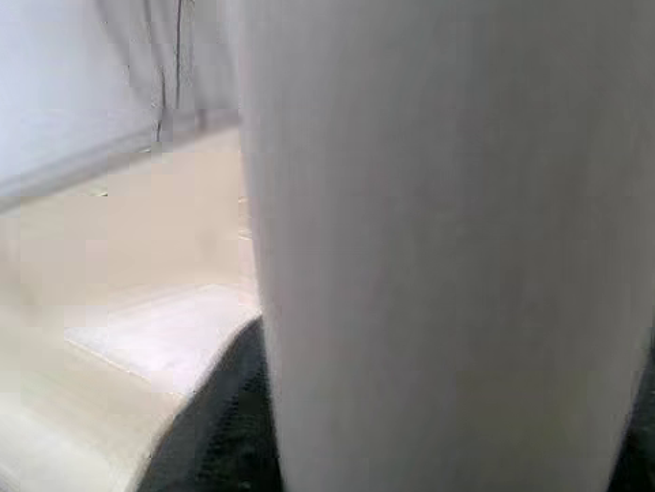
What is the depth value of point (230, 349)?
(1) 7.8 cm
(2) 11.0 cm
(1)
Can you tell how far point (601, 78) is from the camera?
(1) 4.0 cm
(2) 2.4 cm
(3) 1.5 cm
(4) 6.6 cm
(1)
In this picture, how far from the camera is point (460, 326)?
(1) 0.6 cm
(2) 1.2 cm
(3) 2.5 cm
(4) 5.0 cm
(4)
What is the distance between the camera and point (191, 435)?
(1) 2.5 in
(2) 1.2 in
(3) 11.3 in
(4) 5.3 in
(1)
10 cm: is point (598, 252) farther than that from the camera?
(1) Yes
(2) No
(2)
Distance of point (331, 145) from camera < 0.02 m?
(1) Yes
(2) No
(2)
